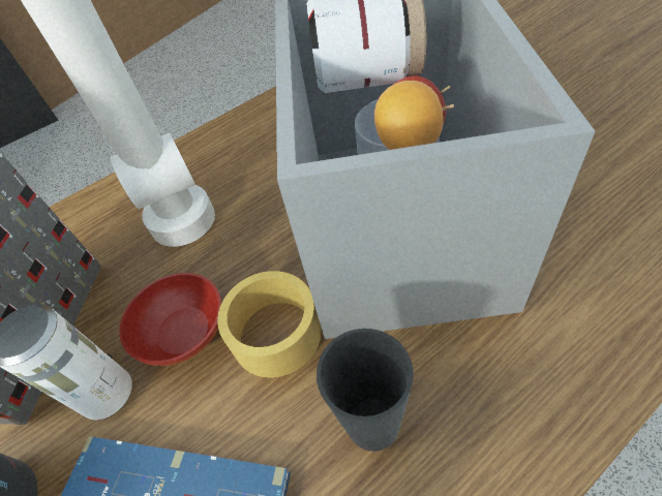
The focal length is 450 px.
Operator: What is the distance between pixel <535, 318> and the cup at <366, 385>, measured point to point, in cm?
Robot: 18.5
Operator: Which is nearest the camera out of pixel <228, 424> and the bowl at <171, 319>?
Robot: pixel <228, 424>
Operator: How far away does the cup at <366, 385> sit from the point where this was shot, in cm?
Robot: 38.9
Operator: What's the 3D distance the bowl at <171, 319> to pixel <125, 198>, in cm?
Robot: 23.6
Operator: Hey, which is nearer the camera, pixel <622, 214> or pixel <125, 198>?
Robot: pixel <622, 214>
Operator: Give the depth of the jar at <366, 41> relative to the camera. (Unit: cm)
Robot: 39.8
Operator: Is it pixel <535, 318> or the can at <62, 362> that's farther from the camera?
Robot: pixel <535, 318>
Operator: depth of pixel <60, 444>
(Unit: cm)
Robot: 42.3
